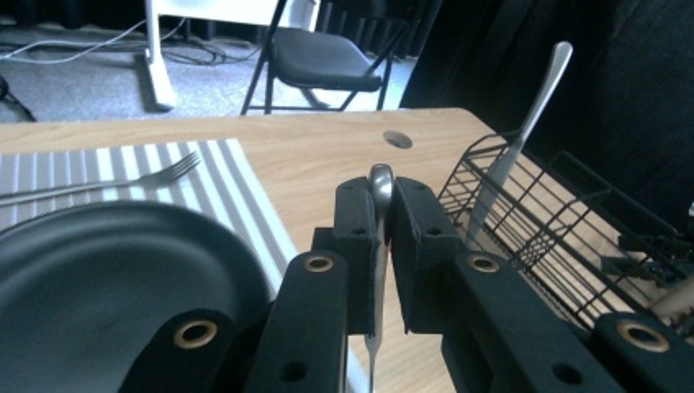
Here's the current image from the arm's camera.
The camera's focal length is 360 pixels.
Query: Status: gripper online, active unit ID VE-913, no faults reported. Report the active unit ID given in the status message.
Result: The unit ID is VE-913.
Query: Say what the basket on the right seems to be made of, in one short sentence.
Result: It seems to be made of black metal wire.
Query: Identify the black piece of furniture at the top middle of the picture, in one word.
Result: Chair
Query: Which is more close to camera, the plate at (105, 279) or the knife at (380, 184)?
Result: It's the knife.
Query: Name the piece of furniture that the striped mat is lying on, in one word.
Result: Table
